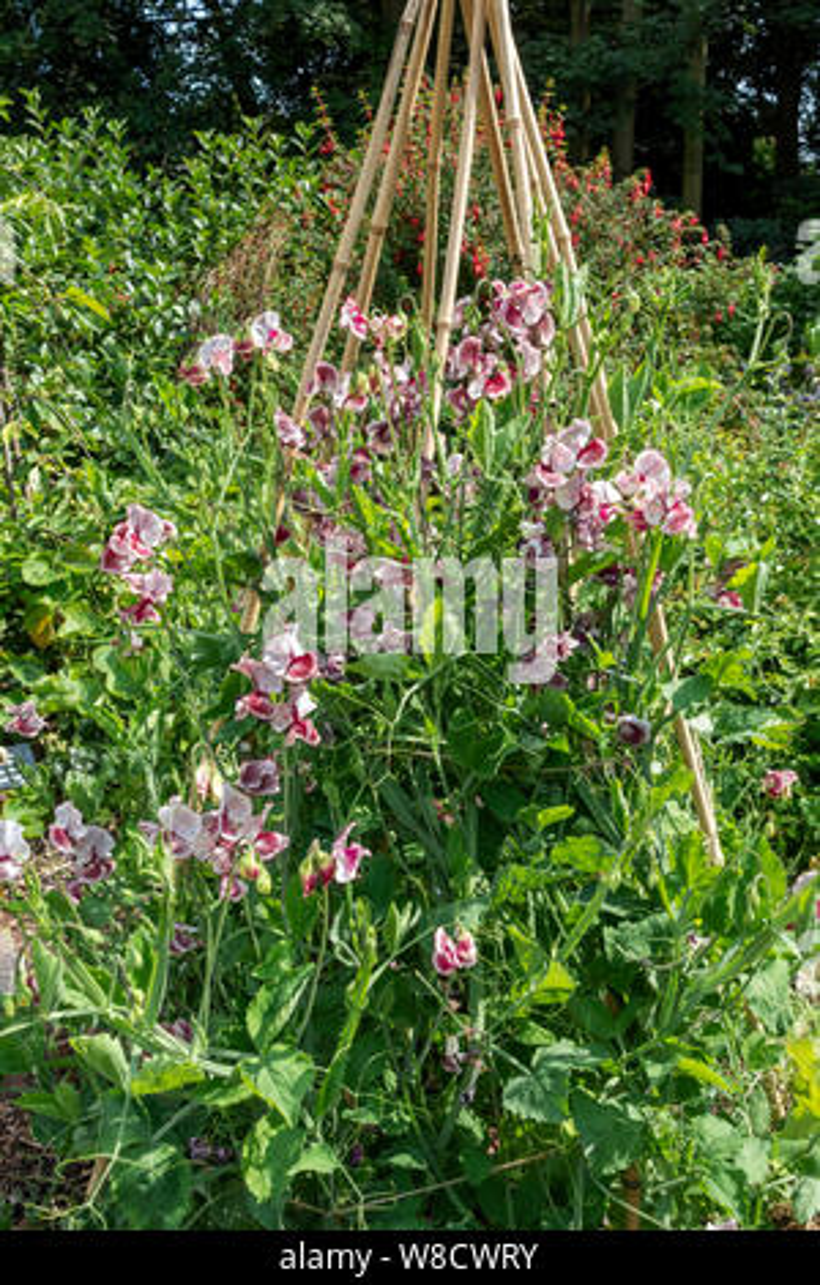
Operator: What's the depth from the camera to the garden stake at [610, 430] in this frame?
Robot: approximately 2.00 meters
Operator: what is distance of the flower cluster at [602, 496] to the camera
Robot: approximately 1.79 meters
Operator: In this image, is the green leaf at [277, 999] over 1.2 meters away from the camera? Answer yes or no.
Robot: yes
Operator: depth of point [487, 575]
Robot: approximately 1.81 meters
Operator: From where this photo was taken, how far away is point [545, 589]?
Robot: approximately 1.81 meters
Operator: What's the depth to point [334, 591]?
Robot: approximately 1.79 meters
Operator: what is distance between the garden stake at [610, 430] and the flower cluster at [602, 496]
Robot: approximately 0.24 meters
